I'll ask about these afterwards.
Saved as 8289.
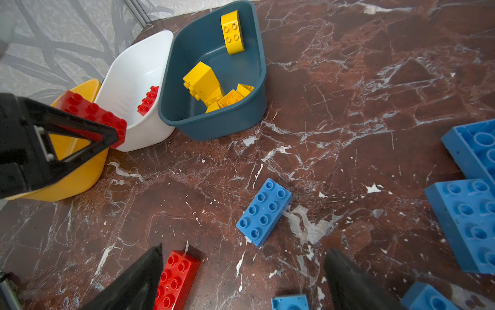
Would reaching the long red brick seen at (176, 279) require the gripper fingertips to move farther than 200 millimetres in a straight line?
No
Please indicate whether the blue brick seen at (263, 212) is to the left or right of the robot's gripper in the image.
right
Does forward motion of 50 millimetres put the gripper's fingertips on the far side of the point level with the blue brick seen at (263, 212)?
No
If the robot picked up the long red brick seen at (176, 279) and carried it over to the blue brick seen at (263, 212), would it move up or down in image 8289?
up
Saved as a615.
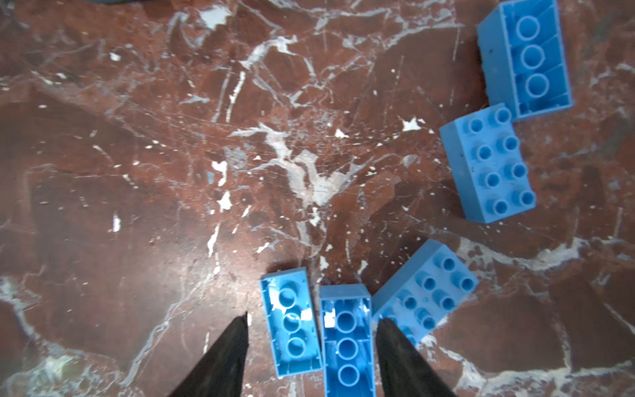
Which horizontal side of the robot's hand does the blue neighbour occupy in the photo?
right
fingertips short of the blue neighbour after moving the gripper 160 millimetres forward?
No
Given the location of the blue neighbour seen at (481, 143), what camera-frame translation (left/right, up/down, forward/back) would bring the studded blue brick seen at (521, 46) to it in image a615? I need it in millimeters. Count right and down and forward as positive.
[-21, 54, 3]
